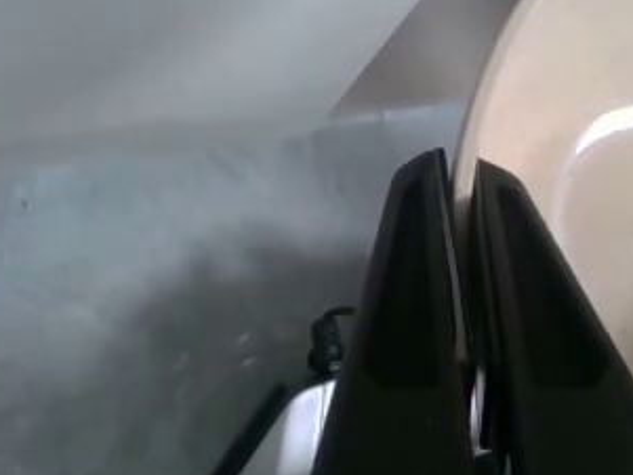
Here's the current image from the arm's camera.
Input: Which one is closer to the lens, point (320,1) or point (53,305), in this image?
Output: Point (320,1)
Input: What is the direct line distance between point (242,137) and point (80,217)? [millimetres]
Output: 206 millimeters
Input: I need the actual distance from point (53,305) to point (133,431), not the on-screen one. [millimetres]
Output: 157 millimeters
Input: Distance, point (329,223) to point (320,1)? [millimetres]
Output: 454 millimeters
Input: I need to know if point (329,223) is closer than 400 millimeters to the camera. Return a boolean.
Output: False
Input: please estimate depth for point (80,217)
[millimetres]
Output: 759 millimeters
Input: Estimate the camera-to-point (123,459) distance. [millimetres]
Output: 761 millimeters
